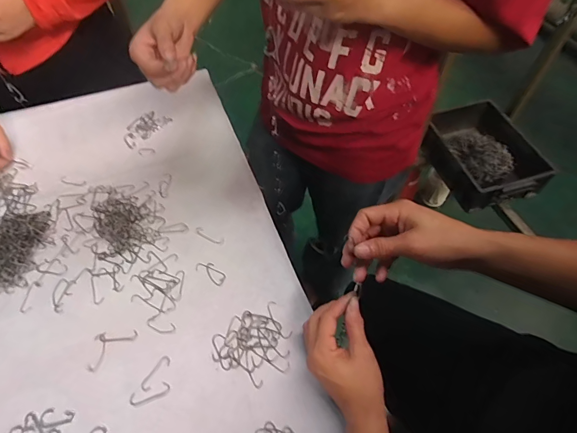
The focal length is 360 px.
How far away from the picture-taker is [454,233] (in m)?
0.34

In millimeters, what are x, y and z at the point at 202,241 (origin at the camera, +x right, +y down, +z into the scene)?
(-123, 36, 519)

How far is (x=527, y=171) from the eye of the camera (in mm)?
1045

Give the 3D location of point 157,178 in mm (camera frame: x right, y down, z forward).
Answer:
(-210, -62, 585)

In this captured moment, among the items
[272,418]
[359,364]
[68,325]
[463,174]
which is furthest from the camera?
[463,174]

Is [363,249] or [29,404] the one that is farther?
[29,404]

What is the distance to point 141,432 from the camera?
1.276 ft

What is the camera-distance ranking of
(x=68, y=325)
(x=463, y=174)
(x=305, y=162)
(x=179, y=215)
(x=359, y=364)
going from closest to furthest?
1. (x=359, y=364)
2. (x=68, y=325)
3. (x=179, y=215)
4. (x=305, y=162)
5. (x=463, y=174)

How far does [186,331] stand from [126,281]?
112mm

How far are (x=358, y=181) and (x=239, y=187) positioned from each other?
220mm

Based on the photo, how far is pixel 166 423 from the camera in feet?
1.30

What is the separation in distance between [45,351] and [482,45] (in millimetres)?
658

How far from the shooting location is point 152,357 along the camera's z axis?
1.408ft

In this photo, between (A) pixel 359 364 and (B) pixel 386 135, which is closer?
(A) pixel 359 364

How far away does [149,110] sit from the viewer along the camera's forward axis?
678 mm

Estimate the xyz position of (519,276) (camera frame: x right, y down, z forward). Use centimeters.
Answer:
(22.2, 5.8, 34.9)

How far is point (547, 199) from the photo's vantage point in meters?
1.46

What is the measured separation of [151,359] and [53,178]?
352 mm

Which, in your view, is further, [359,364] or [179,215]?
[179,215]

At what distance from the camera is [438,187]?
1.44 metres

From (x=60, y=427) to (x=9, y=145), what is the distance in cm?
45.5

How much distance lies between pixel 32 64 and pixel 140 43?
386 millimetres

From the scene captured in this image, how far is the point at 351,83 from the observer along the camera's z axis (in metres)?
0.51
